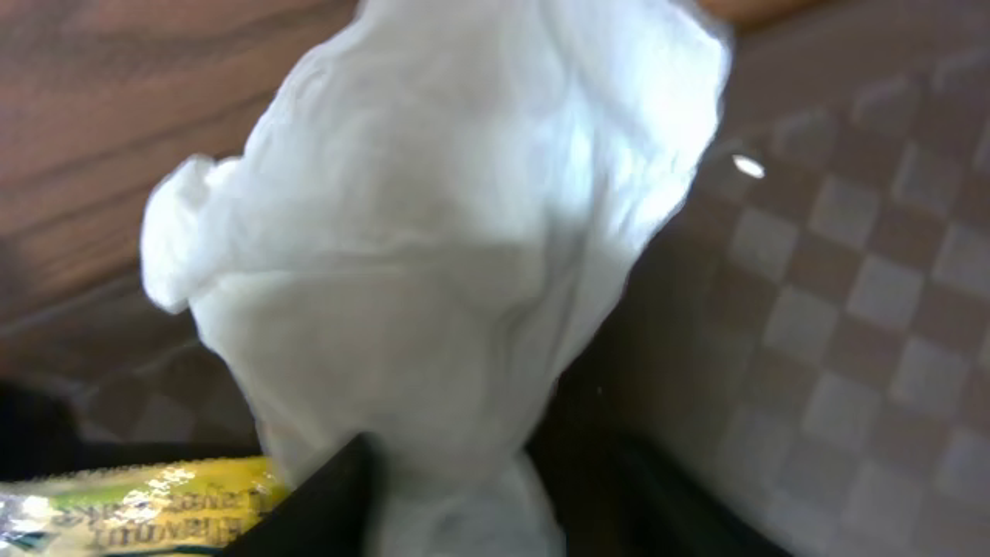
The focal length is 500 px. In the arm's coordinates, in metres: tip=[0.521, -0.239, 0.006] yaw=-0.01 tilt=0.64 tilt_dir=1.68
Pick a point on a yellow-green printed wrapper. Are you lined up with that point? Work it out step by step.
Yellow-green printed wrapper: at (174, 509)
Going straight down, the gripper lands at: (497, 449)
Error right in the image ≈ -0.064 m
Error up in the image ≈ -0.013 m
Image right, in the arm's axes = (cos(yaw), sin(yaw)) = (cos(-0.01), sin(-0.01)) = (1.000, -0.010)
Image up, in the arm's axes = (-sin(yaw), cos(yaw)) = (0.010, 1.000)
Move = error right × image right + error up × image up = -0.064 × (1.000, -0.010) + (-0.013) × (0.010, 1.000) = (-0.064, -0.012) m
Target = tip + move = (0.521, -0.239) + (-0.064, -0.012) = (0.457, -0.251) m
Length of the move = √((-0.064)² + (-0.012)²) = 0.065 m
Lined up (within 0.02 m)? 0.065 ≥ 0.02, so no
